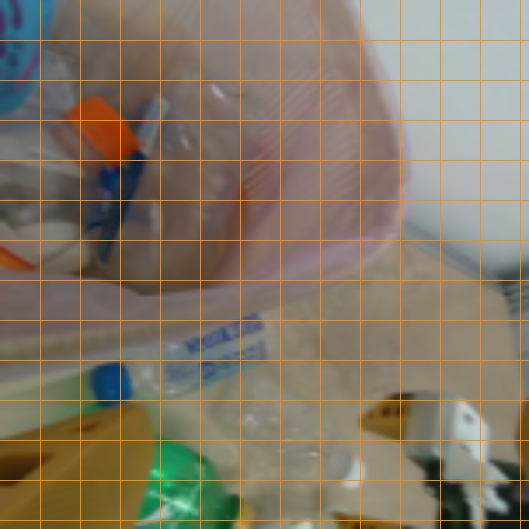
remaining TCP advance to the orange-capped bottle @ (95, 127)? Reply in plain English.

That'd be 13.9 cm.

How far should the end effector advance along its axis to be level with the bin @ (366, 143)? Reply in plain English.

13.1 cm or so.

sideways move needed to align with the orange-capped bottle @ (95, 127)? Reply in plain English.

11.2 cm left to line up with the orange-capped bottle @ (95, 127).

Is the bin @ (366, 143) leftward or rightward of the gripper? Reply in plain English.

Right, I think.

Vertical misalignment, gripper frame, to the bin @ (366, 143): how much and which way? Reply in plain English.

That's 3.4 cm up, gripper frame.

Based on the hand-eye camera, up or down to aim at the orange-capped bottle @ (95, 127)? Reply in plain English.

In the picture, up.

